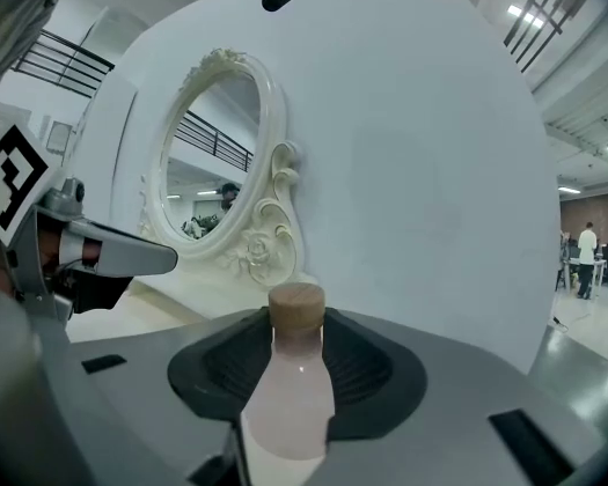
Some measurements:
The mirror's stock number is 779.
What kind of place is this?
A large indoor room with white walls
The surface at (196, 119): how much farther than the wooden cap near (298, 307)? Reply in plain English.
15.3 in behind.
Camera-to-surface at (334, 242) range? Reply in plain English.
14.3 in or so.
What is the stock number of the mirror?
The mirror's stock number is 779.
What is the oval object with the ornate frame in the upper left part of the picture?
It is a mirror with a cream-white decorative frame.
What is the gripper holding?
It is holding a pale pinkish bottle with a wooden top.
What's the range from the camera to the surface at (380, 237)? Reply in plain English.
Approximately 13.3 in.
